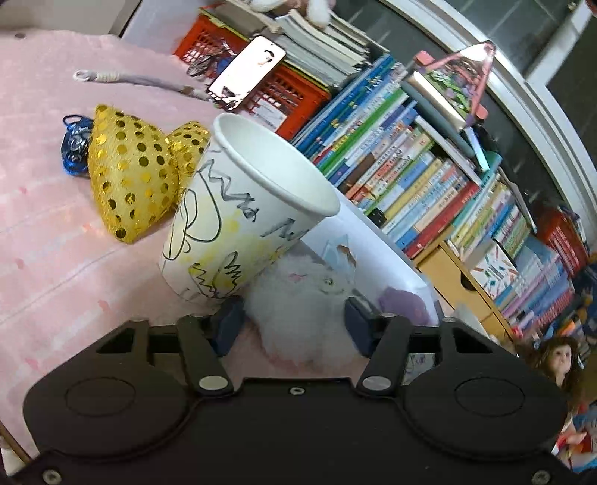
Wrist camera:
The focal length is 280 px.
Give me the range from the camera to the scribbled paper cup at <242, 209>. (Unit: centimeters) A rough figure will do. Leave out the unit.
11
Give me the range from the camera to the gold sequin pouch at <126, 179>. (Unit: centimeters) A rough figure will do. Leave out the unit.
12
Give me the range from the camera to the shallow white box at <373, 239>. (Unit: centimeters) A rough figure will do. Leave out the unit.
41
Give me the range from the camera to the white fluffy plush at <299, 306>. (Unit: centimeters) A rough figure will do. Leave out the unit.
15
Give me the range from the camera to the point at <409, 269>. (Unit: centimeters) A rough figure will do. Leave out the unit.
42
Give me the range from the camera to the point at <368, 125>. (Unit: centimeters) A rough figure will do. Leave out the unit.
52
